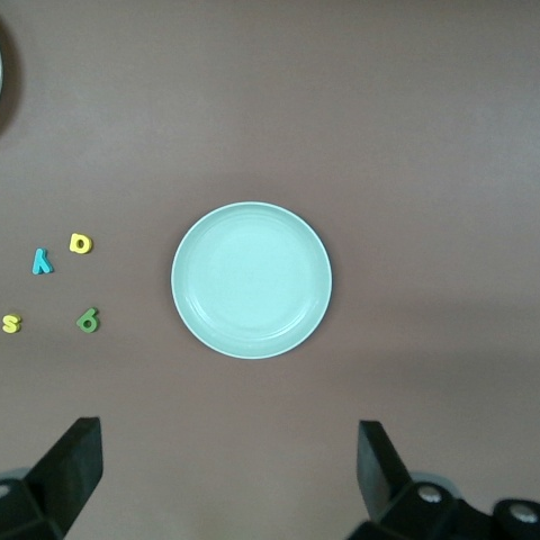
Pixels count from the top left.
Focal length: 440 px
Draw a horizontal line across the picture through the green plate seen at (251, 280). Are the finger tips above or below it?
below

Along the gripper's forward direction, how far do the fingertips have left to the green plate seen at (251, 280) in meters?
~0.400m

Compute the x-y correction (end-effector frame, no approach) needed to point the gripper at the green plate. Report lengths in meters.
0.000m right, 0.002m up

